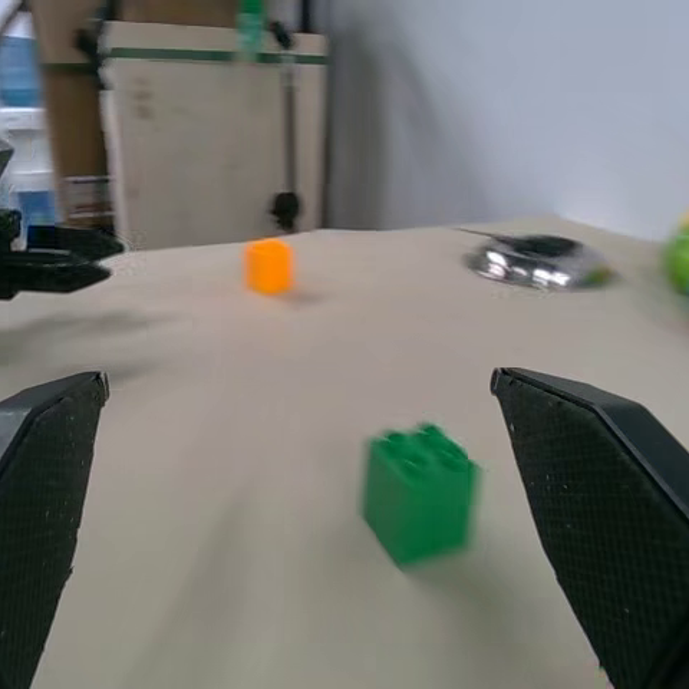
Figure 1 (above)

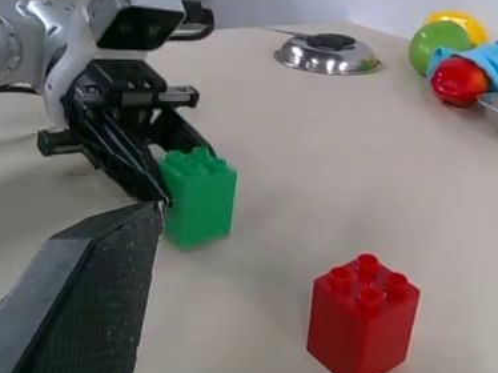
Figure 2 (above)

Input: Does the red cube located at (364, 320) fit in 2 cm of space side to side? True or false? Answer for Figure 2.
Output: False
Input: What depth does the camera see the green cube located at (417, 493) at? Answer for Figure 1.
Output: The camera is 21.3 cm from the green cube located at (417, 493).
